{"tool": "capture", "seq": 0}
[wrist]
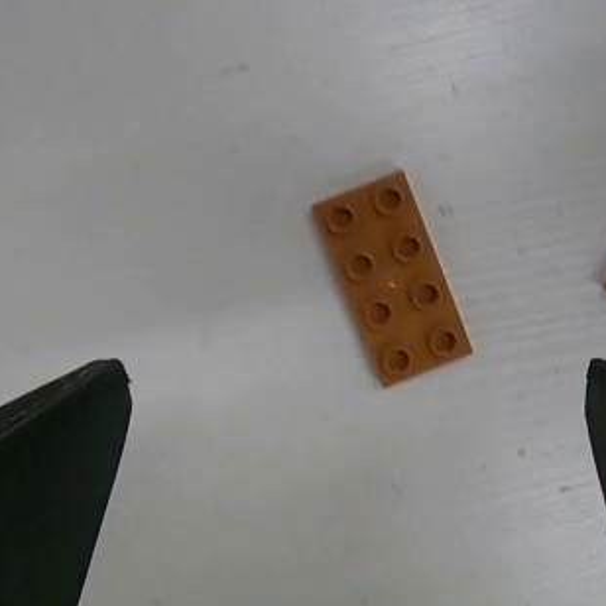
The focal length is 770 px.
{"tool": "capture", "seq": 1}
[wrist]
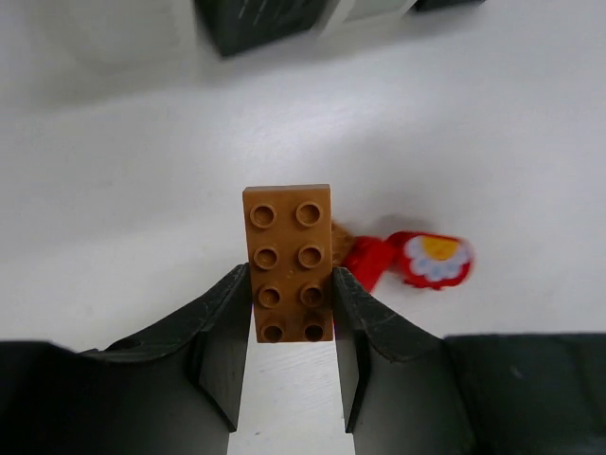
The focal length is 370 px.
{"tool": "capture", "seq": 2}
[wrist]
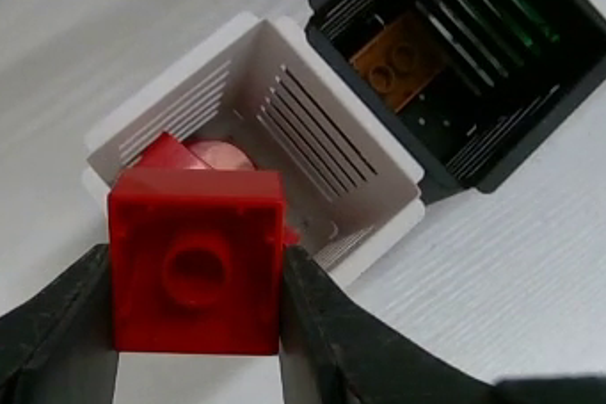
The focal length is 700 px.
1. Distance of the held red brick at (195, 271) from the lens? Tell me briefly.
Around 13.2 cm.
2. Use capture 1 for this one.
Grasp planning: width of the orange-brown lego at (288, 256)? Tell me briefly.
Around 3.1 cm, I'd say.
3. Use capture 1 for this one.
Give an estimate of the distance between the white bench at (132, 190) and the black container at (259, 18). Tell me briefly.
Looks like 14.5 cm.
